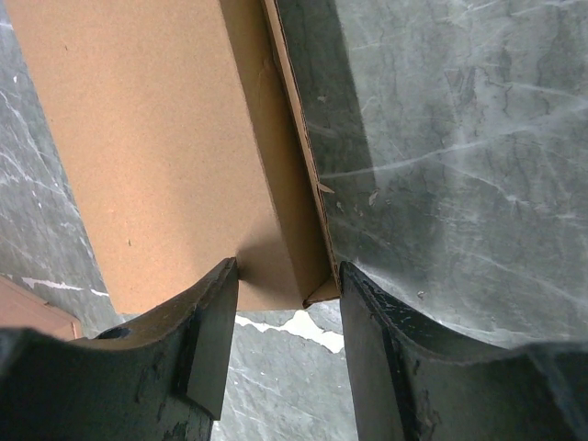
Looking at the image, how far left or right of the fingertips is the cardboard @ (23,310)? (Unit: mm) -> 238 mm to the left.
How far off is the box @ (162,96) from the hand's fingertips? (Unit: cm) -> 8.9 cm.
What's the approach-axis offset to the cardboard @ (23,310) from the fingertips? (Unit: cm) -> 5.7 cm.
